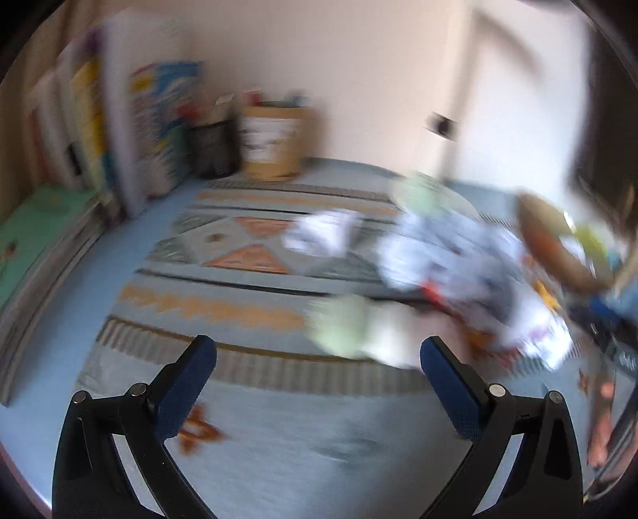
Operator: Is point (122, 212) further away from the camera than point (249, 391)? Return a boolean.
Robot: True
Operator: Is point (215, 308) further away from the camera than point (379, 351)? Return a boolean.
Robot: True
Operator: Is point (358, 70) further away from the camera than point (203, 445)? Return a boolean.
Robot: True
Operator: For this image, determine the depth of point (117, 351). Tell me briefly.
Robot: Roughly 0.138 m from the viewpoint.
Operator: How far does point (358, 70) sit from point (122, 212)? Tell me briefly.
Robot: ~0.417 m
Operator: What distance separates point (249, 391) from point (379, 351)? Answer in a sentence.
Robot: I'd say 0.088 m.
Operator: What is the direct line distance between point (215, 308) and point (117, 351)? Answer in a sentence.
Robot: They're about 0.096 m apart.
